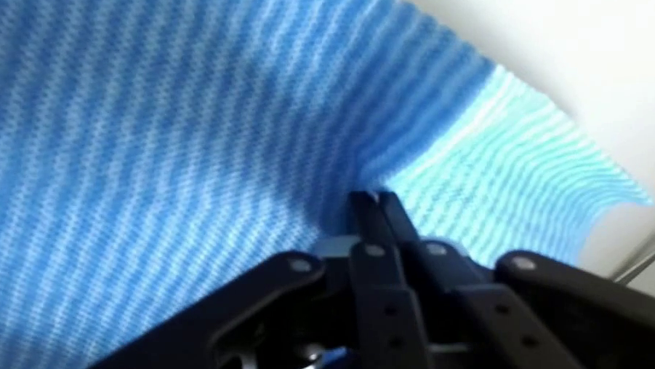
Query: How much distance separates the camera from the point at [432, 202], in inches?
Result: 7.4 inches or so.
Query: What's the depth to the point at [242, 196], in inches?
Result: The camera is 6.5 inches from the point at [242, 196].
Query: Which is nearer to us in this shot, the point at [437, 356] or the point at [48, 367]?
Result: Pretty sure it's the point at [437, 356].
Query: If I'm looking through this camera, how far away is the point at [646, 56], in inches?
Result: It's 10.2 inches away.
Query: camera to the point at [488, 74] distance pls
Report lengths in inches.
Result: Estimated at 6.6 inches.
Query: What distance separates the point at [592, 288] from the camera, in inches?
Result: About 4.6 inches.
